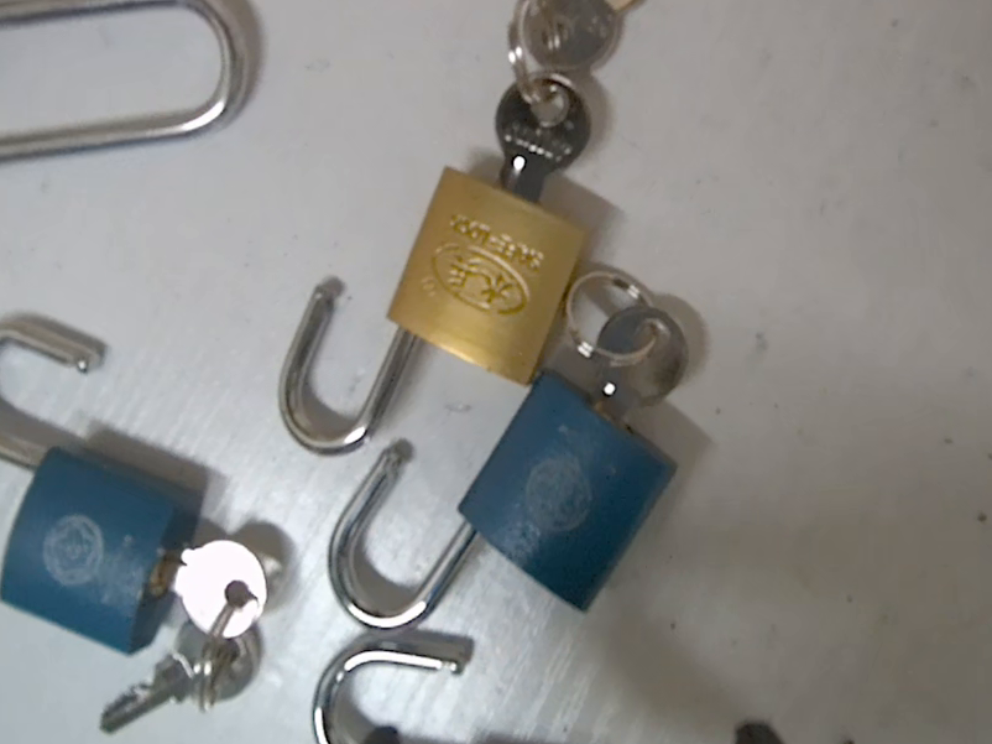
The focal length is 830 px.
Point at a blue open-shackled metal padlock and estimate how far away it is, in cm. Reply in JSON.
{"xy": [562, 494], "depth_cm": 12.2}
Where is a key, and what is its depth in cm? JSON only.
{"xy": [586, 4], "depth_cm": 13.4}
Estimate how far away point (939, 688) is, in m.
0.125
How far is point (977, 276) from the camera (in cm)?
12.6
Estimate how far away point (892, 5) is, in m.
0.129
